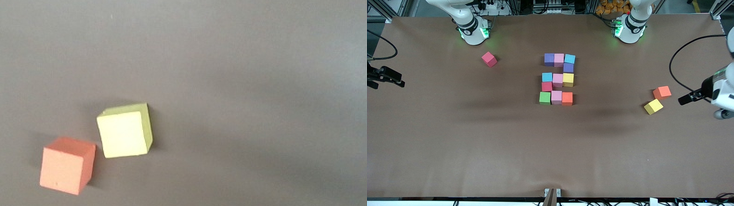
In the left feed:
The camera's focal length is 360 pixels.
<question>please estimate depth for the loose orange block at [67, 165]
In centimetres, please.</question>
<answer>51.4 centimetres.</answer>
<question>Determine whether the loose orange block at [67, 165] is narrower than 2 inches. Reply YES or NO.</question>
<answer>NO.</answer>
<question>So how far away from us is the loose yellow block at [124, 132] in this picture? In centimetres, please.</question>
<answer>49.4 centimetres.</answer>
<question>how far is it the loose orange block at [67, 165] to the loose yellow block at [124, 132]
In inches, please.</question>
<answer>3.9 inches.</answer>
